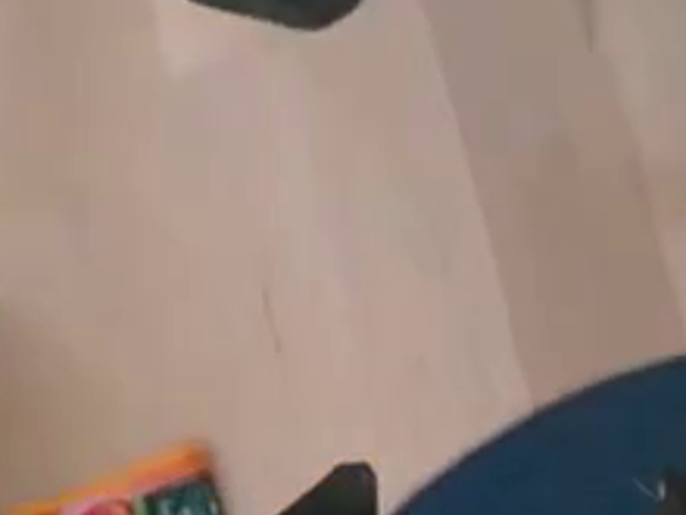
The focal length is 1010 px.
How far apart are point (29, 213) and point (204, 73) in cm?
8.0

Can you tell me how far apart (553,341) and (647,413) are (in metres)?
0.034

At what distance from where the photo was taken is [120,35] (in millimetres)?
377

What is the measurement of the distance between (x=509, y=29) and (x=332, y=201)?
0.257ft

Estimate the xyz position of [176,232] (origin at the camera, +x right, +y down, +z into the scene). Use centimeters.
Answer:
(-5.6, -0.8, 34.7)

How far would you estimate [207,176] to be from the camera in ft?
1.146

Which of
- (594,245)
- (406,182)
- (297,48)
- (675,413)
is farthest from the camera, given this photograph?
(297,48)

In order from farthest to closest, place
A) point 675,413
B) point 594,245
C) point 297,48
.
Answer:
1. point 297,48
2. point 594,245
3. point 675,413

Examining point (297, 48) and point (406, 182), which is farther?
point (297, 48)

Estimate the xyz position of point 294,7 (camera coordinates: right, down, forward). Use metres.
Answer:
(-0.005, -0.029, 0.123)

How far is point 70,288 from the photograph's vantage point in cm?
35.5

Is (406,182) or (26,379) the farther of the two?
(26,379)

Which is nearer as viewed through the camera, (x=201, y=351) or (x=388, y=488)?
(x=388, y=488)

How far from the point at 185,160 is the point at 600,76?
14.1 centimetres

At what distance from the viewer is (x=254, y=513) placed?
31.0cm

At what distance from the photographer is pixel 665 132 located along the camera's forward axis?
0.301 m

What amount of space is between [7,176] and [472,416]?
19.4 centimetres

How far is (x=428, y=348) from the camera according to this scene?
0.307 meters

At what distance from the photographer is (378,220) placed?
1.063 ft

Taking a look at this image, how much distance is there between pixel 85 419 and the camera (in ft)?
1.110

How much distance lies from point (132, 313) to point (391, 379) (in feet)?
0.310

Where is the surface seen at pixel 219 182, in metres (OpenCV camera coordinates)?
(-0.041, -0.024, 0.347)

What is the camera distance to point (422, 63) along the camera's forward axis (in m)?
0.334
